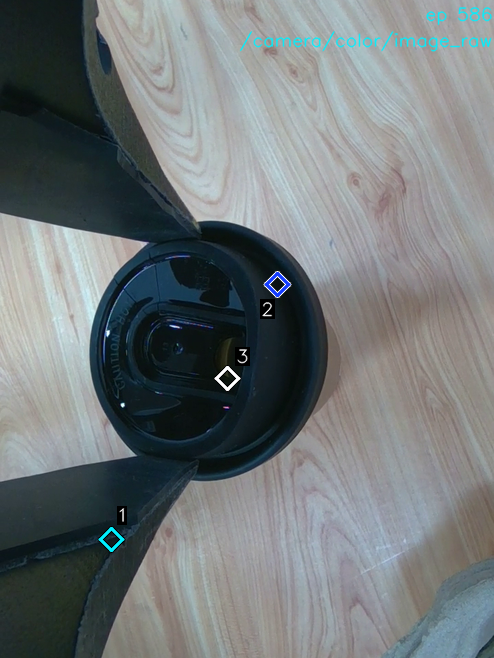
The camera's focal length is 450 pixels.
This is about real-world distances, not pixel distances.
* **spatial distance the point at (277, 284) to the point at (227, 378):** 3.3 centimetres
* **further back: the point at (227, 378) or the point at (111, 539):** the point at (227, 378)
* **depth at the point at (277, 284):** 13.8 centimetres
